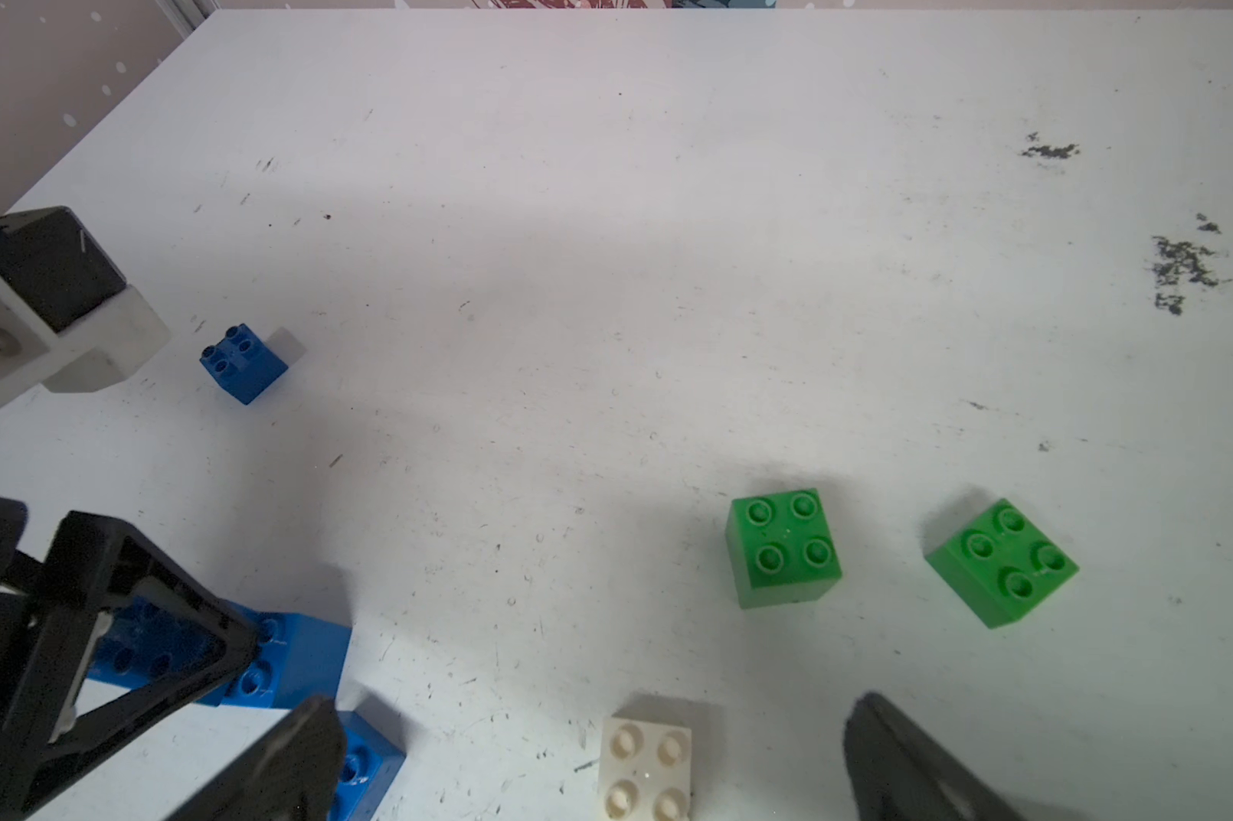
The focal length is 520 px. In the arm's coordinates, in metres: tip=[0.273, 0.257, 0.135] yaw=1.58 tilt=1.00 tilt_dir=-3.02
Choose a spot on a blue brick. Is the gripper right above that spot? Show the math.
Blue brick: at (242, 364)
Going straight down, the gripper lands at: (648, 736)
Offset right in the picture ≈ -0.222 m
Offset up in the picture ≈ 0.172 m
Picture right, in the arm's axes = (cos(yaw), sin(yaw)) = (cos(1.58), sin(1.58)) = (-0.009, 1.000)
Picture up, in the arm's axes = (-sin(yaw), cos(yaw)) = (-1.000, -0.009)
Move = offset right × picture right + offset up × picture up = -0.222 × (-0.009, 1.000) + 0.172 × (-1.000, -0.009) = (-0.170, -0.224) m
New position = tip + move = (0.273, 0.257) + (-0.170, -0.224) = (0.103, 0.033) m
Distance to move = √((-0.170)² + (-0.224)²) = 0.281 m
Lined up (within 0.02 m)? 0.281 ≥ 0.02, so no
